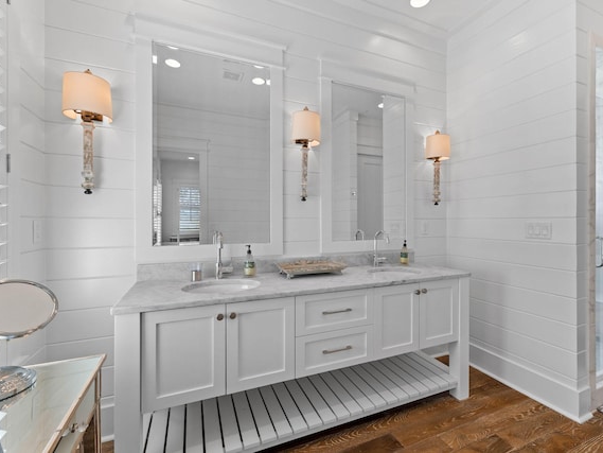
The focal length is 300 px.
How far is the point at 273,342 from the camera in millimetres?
1549

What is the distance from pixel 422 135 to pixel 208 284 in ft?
7.12

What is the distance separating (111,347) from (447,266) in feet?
8.69

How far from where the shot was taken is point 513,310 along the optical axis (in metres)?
2.15

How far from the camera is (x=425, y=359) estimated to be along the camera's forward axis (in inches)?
92.2

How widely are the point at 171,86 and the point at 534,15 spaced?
8.19ft

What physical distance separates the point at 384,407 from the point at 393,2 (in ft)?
9.43

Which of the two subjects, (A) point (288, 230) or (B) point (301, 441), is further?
(A) point (288, 230)

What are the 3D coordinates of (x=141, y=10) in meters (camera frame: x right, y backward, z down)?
(-0.95, -1.84, -1.29)

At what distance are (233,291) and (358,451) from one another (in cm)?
110

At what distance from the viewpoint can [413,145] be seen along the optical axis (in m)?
2.59

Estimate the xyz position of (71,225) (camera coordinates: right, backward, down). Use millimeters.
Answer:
(-1280, -1741, -5)

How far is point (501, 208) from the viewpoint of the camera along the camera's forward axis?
223 cm

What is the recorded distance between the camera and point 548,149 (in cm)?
191

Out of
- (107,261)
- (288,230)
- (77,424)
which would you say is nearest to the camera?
(77,424)

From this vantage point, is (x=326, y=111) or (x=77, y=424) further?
(x=326, y=111)

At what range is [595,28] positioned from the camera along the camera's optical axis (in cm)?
183

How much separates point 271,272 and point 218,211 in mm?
546

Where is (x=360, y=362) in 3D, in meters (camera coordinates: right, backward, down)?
(0.35, -1.72, 0.79)

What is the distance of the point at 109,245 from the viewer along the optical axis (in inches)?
71.0

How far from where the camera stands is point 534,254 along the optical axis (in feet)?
6.58

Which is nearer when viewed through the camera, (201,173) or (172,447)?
(172,447)

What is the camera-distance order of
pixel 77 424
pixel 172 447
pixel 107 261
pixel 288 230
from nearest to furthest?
pixel 77 424, pixel 172 447, pixel 107 261, pixel 288 230
